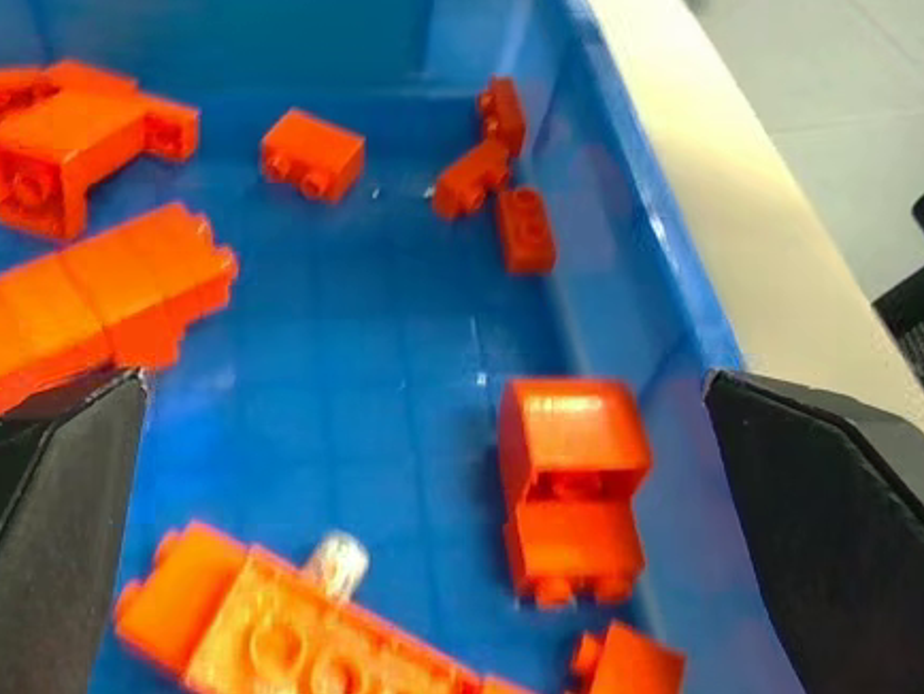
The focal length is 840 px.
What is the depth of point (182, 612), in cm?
18.1
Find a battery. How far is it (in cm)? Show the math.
Location: (339, 565)
Endpoints: (316, 550), (360, 579)
Span in the image = sqrt((360 - 316)^2 + (579 - 550)^2) = 53 px
Real span ≈ 1.2 cm
Depth = focal length * real span / span in the image = 840 * 1.2 / 53 = 19.0 cm
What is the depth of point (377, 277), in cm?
26.4
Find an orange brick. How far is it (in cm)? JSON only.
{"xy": [318, 661], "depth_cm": 16.8}
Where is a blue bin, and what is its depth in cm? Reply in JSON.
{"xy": [648, 248], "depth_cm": 20.7}
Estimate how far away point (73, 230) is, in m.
0.260
